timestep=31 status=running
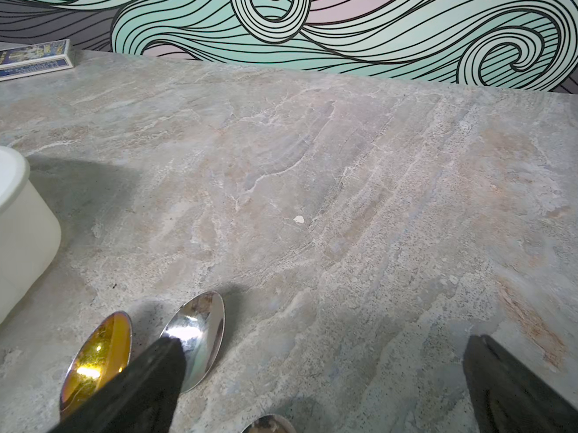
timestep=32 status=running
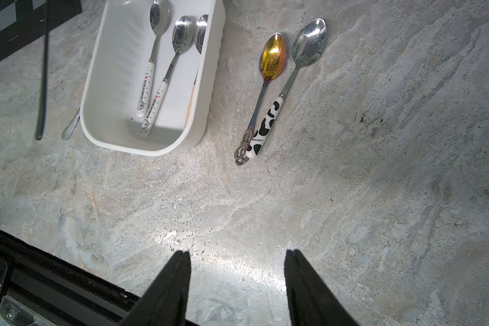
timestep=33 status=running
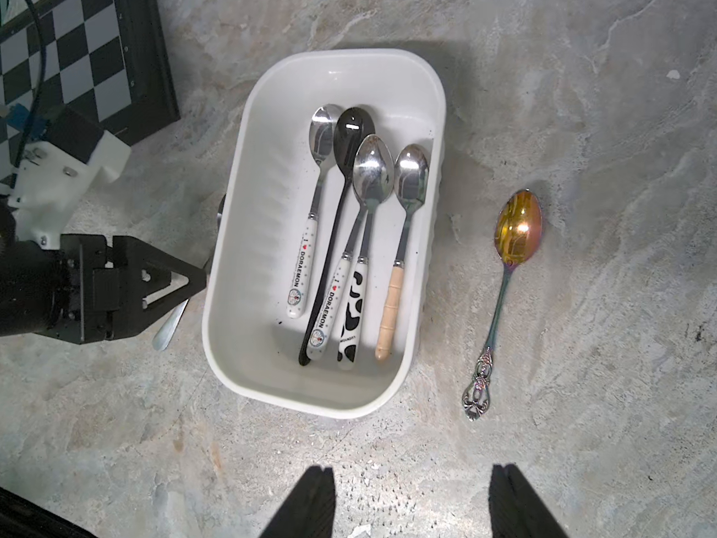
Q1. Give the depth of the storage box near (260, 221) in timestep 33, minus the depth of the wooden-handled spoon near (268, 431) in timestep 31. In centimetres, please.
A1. 17.7 cm

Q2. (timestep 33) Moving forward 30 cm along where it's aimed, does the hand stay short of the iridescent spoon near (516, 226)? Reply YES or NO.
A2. NO

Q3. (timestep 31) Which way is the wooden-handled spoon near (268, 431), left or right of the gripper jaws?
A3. left

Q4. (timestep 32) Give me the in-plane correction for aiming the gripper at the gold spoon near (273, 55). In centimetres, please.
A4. right 5.1 cm, then up 6.6 cm

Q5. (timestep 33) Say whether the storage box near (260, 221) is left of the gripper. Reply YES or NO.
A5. YES

